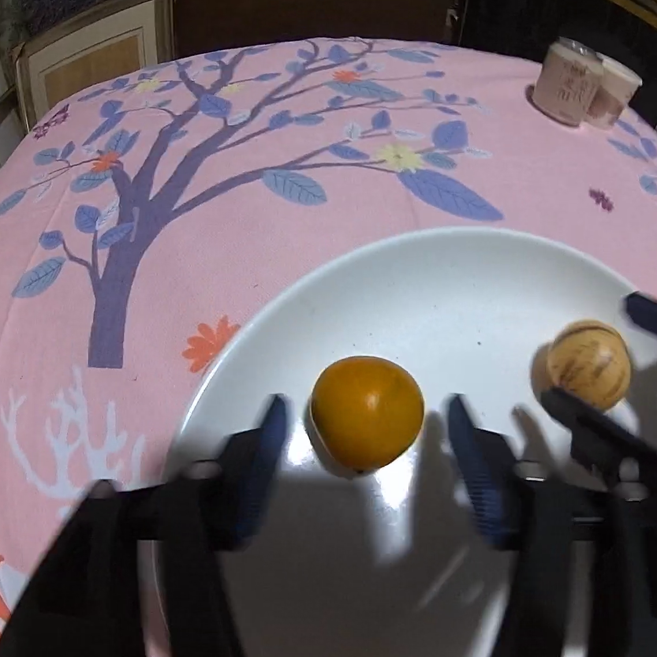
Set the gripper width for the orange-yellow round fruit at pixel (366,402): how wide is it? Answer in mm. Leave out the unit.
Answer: 34
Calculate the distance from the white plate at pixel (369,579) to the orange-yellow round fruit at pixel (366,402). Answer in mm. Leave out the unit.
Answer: 73
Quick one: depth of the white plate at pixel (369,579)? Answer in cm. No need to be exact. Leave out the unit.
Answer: 10
